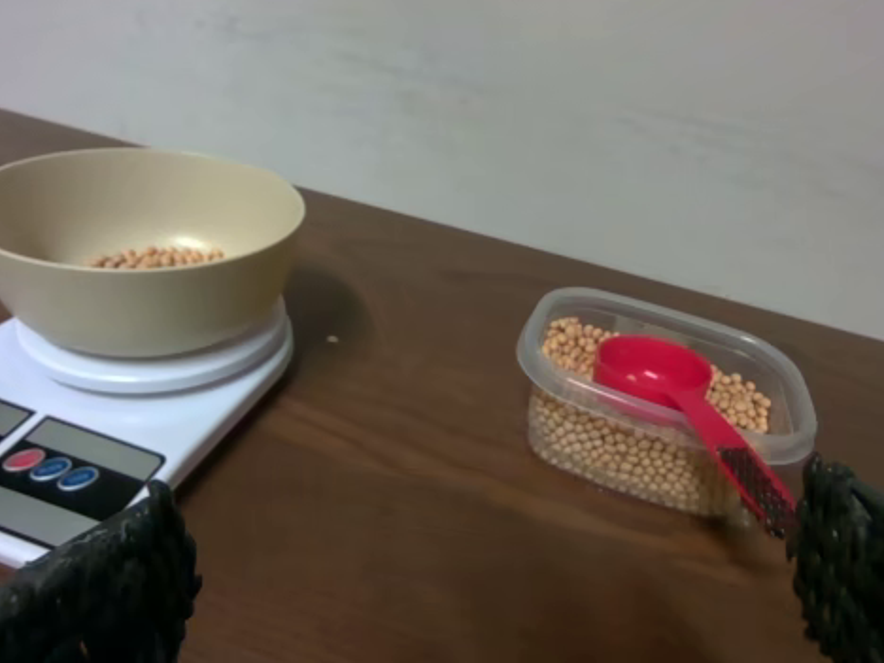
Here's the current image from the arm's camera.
Operator: Check which is nearer my gripper tips — the bowl located at [61, 208] or the white digital scale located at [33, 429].
Robot: white digital scale
Operator: Which way should I jog the tool to line it up with the scoop located at [645, 367], left or right?
Robot: right
Operator: would 10 cm of forward travel leave the gripper short of the scoop located at [645, 367]
Robot: Yes
